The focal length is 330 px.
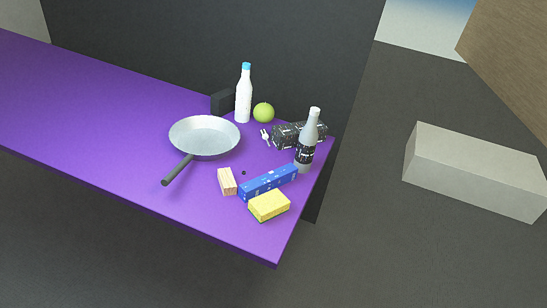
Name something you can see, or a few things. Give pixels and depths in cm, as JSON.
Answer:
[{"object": "box", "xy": [291, 133], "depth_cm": 117.2}, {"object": "sponge", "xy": [268, 205], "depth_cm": 92.0}, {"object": "bottle", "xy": [243, 95], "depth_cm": 122.3}]

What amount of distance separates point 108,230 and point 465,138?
8.474ft

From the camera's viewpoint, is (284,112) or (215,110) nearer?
(215,110)

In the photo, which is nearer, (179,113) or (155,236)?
(179,113)

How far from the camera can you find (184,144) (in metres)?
1.14

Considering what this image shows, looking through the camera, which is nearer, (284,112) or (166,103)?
(166,103)

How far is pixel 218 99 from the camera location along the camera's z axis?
125.1 cm

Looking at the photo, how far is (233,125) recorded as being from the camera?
1200 millimetres

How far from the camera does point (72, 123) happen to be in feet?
3.79

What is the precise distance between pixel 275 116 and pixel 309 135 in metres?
0.72

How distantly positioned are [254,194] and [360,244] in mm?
1213

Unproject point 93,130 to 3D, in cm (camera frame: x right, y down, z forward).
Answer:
(-61.9, -8.1, 114.0)

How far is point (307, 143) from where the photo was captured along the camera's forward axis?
102.9 centimetres

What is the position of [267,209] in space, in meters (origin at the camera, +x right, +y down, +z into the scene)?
(-0.018, 0.152, 0.909)

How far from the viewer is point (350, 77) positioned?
57.38 inches

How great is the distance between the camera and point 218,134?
1.21 metres

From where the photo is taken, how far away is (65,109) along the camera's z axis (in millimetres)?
1217

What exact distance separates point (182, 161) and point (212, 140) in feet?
0.66
